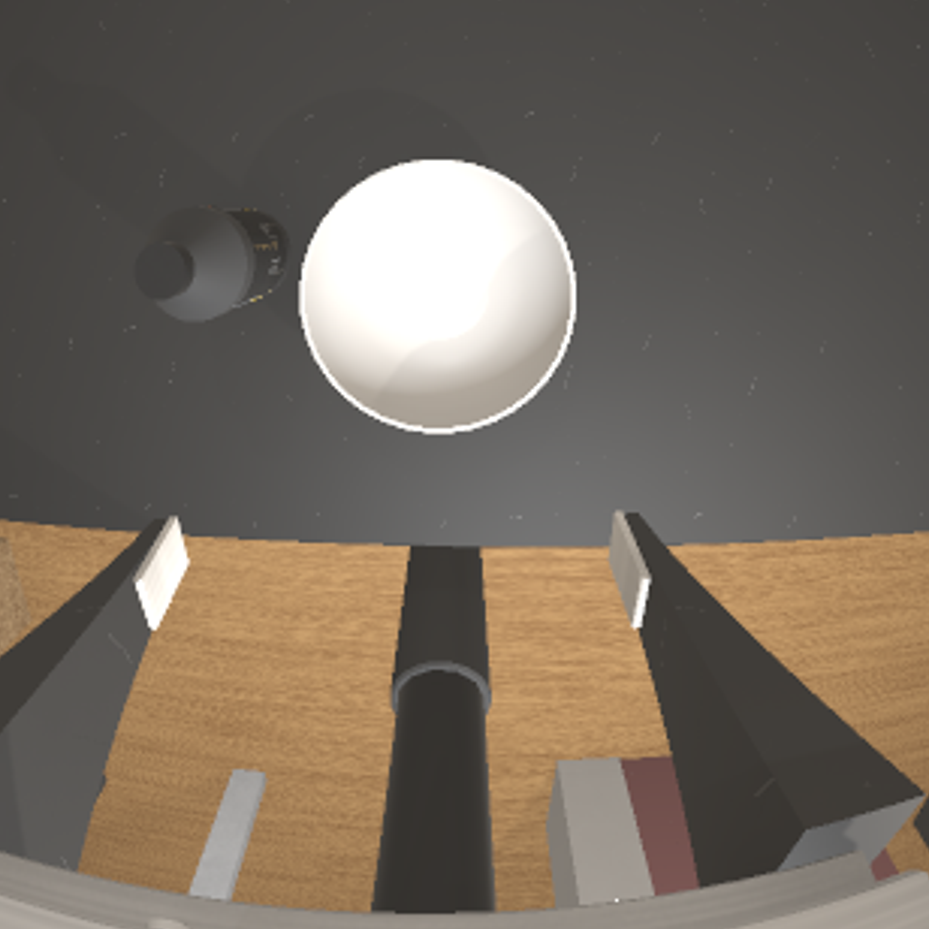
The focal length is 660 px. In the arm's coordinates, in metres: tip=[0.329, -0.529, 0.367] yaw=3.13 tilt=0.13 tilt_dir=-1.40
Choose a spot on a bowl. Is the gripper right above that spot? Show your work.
Bowl: at (438, 297)
Going straight down, the gripper lands at: (437, 306)
Gap right in the picture ≈ 0.000 m
Gap up in the picture ≈ 0.007 m
Picture right, in the arm's axes = (cos(yaw), sin(yaw)) = (cos(3.13), sin(3.13)) = (-1.000, 0.012)
Picture up, in the arm's axes = (-sin(yaw), cos(yaw)) = (-0.012, -1.000)
Move = gap right · picture right + gap up · picture up = 0.000 · (-1.000, 0.012) + 0.007 · (-0.012, -1.000) = (0.000, -0.007) m
Target = tip + move = (0.329, -0.529) + (0.000, -0.007) = (0.329, -0.536) m
Distance to move = √(0.000² + (-0.007)²) = 0.007 m
Lined up (within 0.02 m)? 0.007 < 0.02, so yes
